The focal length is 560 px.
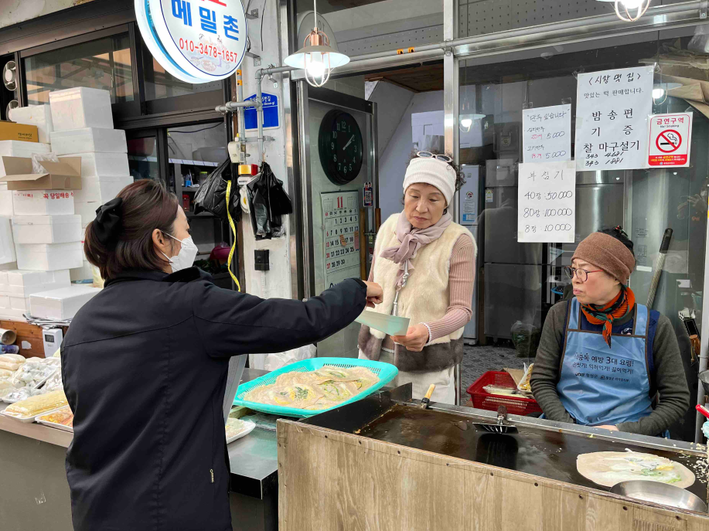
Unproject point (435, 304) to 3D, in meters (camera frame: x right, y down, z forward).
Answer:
(0.35, 0.17, 2.45)

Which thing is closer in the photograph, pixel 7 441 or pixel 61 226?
pixel 7 441

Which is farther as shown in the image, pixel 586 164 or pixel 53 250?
pixel 53 250

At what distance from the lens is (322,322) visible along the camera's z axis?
1.42 m

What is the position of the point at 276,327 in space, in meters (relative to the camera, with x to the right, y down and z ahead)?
(-0.19, 0.15, 1.34)

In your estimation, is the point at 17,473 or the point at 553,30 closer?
the point at 17,473

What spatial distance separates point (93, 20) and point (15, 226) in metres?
1.88

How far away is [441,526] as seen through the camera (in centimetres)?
127

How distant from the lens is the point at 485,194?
11.2ft

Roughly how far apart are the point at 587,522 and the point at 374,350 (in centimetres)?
147

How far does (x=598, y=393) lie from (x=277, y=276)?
97.8 inches

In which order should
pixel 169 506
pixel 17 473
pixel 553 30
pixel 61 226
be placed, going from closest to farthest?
pixel 169 506 < pixel 17 473 < pixel 553 30 < pixel 61 226

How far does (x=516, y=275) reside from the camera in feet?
11.2

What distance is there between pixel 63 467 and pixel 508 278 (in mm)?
2563

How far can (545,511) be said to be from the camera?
1145 mm

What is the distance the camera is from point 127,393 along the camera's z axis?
4.25 feet

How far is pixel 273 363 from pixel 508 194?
2.07m

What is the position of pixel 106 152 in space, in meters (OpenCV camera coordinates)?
(-1.99, -0.91, 4.52)

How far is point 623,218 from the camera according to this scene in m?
3.03

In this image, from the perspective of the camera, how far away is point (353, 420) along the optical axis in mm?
1584

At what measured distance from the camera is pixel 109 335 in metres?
1.32

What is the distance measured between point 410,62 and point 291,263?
1580 millimetres

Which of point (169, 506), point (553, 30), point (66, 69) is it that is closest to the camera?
point (169, 506)
